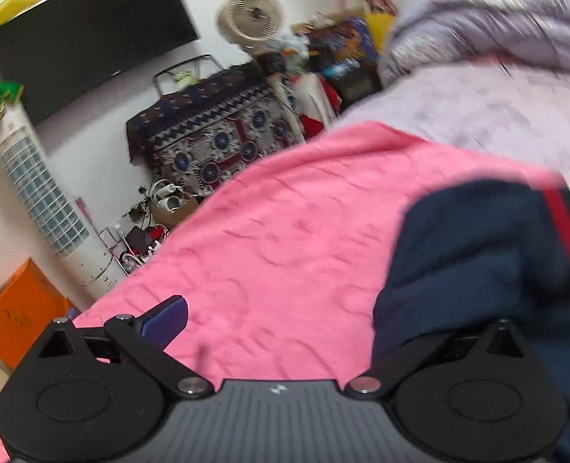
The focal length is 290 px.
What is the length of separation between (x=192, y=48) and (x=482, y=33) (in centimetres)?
124.0

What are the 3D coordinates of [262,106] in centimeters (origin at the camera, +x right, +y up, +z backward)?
(-9.9, 55.0, -120.6)

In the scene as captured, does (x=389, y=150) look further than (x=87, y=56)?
No

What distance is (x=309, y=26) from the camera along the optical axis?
1377mm

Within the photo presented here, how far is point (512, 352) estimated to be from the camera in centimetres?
6.5

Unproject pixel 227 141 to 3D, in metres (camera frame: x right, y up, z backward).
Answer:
(-0.236, 0.369, -1.149)

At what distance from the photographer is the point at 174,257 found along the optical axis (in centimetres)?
22.8

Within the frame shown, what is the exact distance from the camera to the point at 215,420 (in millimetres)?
48

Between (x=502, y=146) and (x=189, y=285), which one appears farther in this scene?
(x=502, y=146)

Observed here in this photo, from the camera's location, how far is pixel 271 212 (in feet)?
0.767

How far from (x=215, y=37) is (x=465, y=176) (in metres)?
1.489

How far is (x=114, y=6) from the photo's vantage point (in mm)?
800

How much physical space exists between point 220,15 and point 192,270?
112.0 cm

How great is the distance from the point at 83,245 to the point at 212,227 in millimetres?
905

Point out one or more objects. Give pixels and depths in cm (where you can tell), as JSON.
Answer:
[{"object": "patterned cloth", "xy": [217, 131], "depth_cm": 111.1}, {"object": "dark screen", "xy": [87, 33], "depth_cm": 77.1}, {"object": "dark blue sleeve", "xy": [476, 258]}, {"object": "round fan", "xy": [250, 15], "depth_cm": 91.4}, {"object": "pink cloth", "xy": [279, 249], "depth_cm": 20.2}]

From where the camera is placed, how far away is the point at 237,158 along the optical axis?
1188mm

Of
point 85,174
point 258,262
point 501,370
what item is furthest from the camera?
point 85,174

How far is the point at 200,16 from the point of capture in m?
1.146
